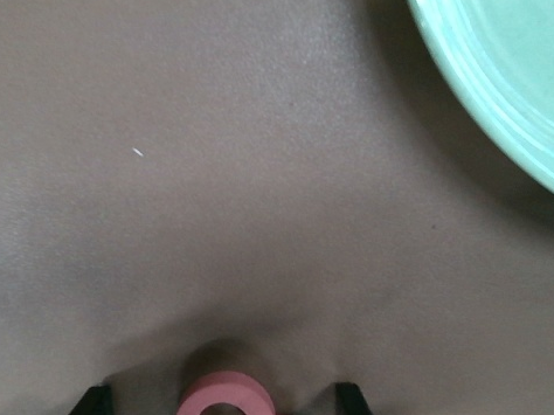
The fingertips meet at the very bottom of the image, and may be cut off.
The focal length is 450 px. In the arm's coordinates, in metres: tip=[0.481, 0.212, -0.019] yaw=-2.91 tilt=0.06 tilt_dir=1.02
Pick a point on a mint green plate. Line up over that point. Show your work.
Mint green plate: pixel (523, 28)
Spot straight below the gripper: (224, 399)
Offset right in the image: about 0.087 m
Offset up in the image: about 0.120 m
Image right, in the arm's axes = (cos(yaw), sin(yaw)) = (cos(-2.91), sin(-2.91)) = (-0.973, -0.230)
Image up, in the arm's axes = (-sin(yaw), cos(yaw)) = (0.230, -0.973)
Move = offset right * image right + offset up * image up = 0.087 * (-0.973, -0.230) + 0.120 * (0.230, -0.973) = (-0.057, -0.137) m
New position = tip + move = (0.481, 0.212) + (-0.057, -0.137) = (0.424, 0.075) m
Distance to move = sqrt((-0.057)^2 + (-0.137)^2) = 0.148 m
Lined up already (within 0.02 m)? 0.148 >= 0.02, so no
